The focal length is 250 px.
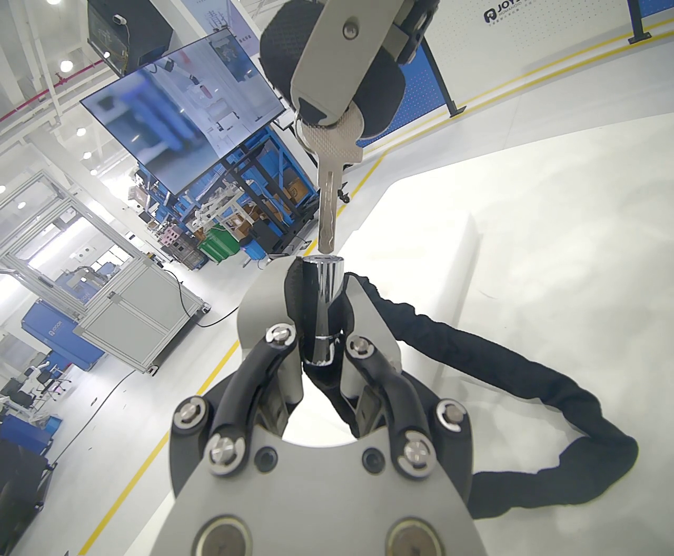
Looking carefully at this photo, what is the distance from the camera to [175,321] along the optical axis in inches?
105.34

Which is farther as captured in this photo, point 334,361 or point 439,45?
point 439,45

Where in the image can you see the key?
[327, 209]

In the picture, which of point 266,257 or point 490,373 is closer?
point 490,373

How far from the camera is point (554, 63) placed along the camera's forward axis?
179.4 centimetres

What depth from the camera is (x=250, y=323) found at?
104 mm

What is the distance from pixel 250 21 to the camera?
2681 mm

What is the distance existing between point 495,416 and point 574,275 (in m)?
0.163

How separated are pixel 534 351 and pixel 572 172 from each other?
0.281 meters

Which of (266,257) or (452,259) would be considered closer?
(452,259)

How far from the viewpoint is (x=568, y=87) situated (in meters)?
1.496

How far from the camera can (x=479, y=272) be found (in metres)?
0.310

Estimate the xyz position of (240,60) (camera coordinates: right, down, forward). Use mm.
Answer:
(-717, -1949, 2114)

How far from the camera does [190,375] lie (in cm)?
203.2

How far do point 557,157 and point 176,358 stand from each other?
9.690 ft

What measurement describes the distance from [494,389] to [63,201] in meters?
3.375

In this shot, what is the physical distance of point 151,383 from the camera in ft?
8.107

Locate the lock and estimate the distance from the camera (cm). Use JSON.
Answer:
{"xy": [321, 309], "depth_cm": 12.0}

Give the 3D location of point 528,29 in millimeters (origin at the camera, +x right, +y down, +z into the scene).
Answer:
(1620, -1978, 1721)
